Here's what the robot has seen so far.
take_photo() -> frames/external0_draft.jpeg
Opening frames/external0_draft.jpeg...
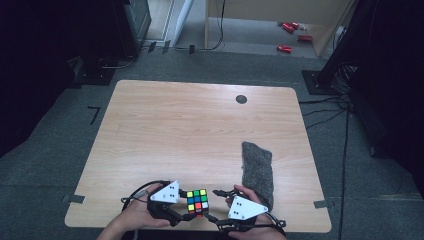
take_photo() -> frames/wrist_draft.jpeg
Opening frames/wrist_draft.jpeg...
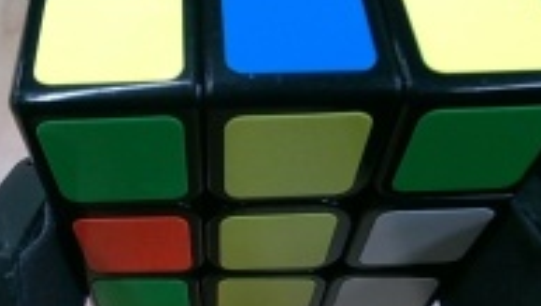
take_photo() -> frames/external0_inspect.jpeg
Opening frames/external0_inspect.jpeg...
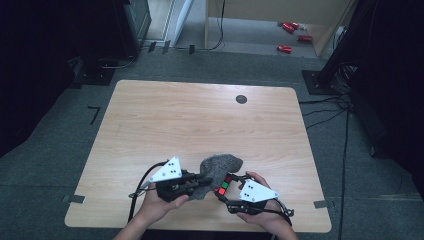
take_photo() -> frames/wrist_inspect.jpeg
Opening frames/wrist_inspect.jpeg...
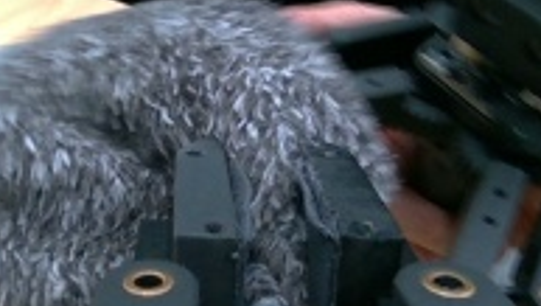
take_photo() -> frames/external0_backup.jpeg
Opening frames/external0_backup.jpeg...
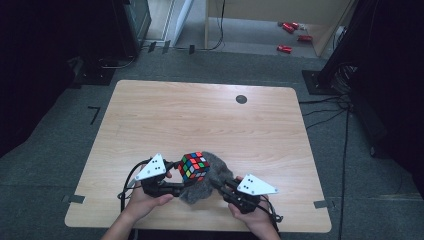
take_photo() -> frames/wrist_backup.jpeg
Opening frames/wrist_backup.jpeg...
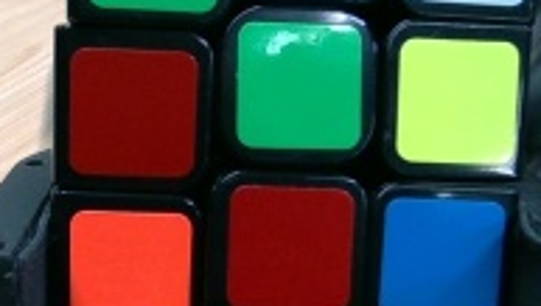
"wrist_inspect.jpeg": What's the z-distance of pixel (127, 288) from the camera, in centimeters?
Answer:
7.1cm
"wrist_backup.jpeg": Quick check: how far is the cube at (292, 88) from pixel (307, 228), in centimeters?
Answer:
1.9cm
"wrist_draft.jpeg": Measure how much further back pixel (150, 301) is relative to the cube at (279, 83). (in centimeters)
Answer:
3.2cm
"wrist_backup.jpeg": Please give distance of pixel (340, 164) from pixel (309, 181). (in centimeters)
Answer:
0.5cm
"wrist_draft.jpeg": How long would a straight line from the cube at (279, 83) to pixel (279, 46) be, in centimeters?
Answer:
0.4cm
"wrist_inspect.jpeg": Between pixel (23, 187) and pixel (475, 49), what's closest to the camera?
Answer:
pixel (23, 187)
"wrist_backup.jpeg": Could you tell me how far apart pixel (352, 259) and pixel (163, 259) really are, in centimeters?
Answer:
2.5cm
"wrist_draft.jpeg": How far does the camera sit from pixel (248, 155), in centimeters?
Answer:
6.6cm
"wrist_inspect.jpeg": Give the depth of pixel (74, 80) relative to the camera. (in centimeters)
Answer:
13.3cm
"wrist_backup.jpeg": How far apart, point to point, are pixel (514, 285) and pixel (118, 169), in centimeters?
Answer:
5.6cm
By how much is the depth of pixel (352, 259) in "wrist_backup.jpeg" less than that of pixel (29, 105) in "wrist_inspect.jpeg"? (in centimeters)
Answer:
4.4cm
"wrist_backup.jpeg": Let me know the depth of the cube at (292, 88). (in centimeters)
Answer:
8.1cm
